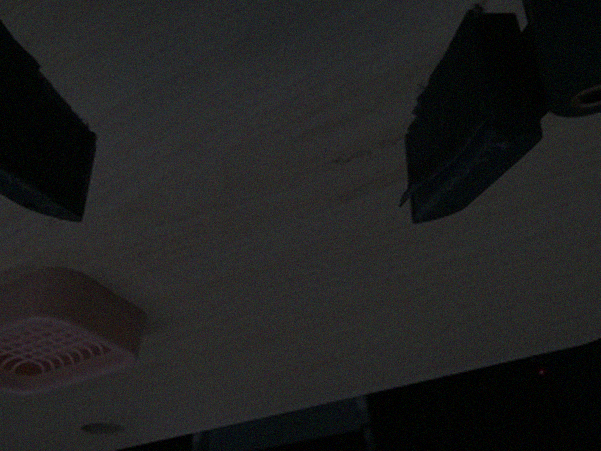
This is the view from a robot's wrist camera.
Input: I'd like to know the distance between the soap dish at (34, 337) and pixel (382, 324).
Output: 26.0 cm
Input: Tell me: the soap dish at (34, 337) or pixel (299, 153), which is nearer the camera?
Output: Pixel (299, 153)
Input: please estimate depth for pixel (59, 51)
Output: 15.0 cm
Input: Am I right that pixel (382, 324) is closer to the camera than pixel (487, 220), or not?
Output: No
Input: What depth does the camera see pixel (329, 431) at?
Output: 144.7 cm
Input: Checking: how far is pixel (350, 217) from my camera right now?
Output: 23.7 cm
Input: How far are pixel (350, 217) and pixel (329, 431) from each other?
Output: 141.7 cm
